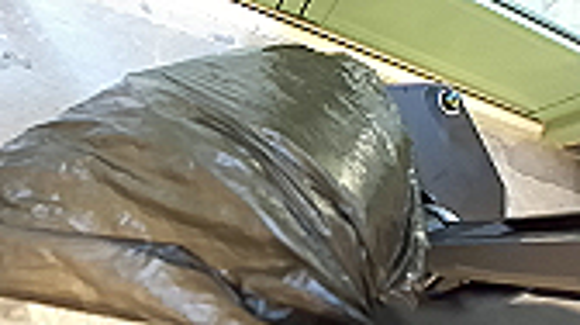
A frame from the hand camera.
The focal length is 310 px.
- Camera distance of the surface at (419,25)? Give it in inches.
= 34.2
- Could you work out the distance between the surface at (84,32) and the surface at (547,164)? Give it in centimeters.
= 159.8
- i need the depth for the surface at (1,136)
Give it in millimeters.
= 637
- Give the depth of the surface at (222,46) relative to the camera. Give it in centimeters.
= 84.3
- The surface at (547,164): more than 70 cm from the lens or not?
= Yes.
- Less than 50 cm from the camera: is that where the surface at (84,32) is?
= No.
